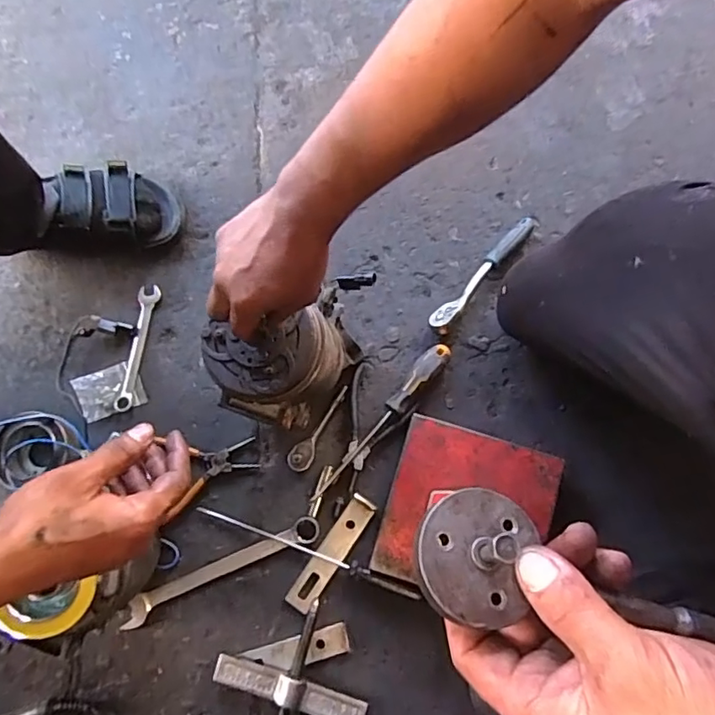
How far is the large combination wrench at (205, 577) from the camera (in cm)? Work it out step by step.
Edge pixels: (120, 626), (319, 529)
True size across the view ≈ 26.7 cm
Size in pixels = √((319 − 120)² + (626 − 529)²) = 221 px
Focal length ≈ 550 px
Depth = focal length × true size ÷ size in pixels = 550 × 26.7 ÷ 221 = 66.4 cm
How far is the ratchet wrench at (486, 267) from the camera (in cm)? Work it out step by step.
Edge pixels: (531, 217), (433, 329)
True size across the view ≈ 19.9 cm
Size in pixels = √((531 − 433)² + (329 − 217)²) = 149 px
Depth = focal length × true size ÷ size in pixels = 550 × 19.9 ÷ 149 = 73.5 cm
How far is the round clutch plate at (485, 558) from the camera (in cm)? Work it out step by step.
Edge pixels: (478, 487), (478, 628)
True size across the view ≈ 6.1 cm
Size in pixels = 628 − 487 = 141 px
Depth = focal length × true size ÷ size in pixels = 550 × 6.1 ÷ 141 = 23.8 cm
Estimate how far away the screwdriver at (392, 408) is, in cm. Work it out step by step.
Edge pixels: (448, 347), (311, 500)
True size across the view ≈ 25.7 cm
Size in pixels = √((448 − 311)² + (500 − 347)²) = 205 px
Depth = focal length × true size ÷ size in pixels = 550 × 25.7 ÷ 205 = 69.0 cm
